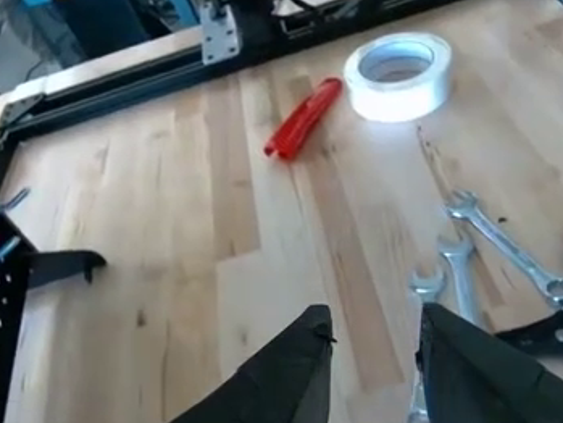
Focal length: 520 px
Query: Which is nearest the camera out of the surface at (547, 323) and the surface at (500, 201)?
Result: the surface at (547, 323)
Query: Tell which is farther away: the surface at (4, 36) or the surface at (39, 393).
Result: the surface at (4, 36)
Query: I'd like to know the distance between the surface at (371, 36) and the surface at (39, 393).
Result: 54.8 centimeters
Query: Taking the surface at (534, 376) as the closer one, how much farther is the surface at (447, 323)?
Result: 2.3 centimeters
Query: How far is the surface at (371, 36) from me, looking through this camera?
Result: 68.2 centimeters
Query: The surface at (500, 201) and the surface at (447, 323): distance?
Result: 37.5 centimeters
